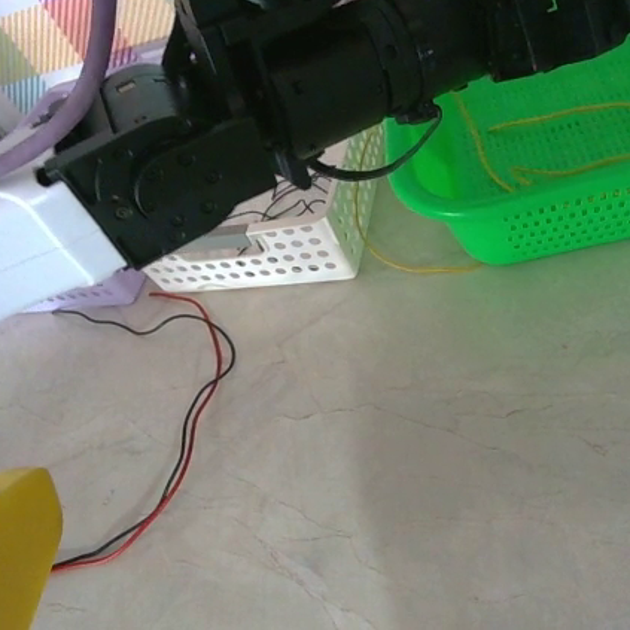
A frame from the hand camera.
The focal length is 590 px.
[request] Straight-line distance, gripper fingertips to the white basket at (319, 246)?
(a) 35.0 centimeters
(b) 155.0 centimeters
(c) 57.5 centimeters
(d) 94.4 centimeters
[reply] a
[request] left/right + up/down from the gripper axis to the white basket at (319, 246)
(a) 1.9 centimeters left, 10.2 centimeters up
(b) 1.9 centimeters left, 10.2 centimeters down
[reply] b
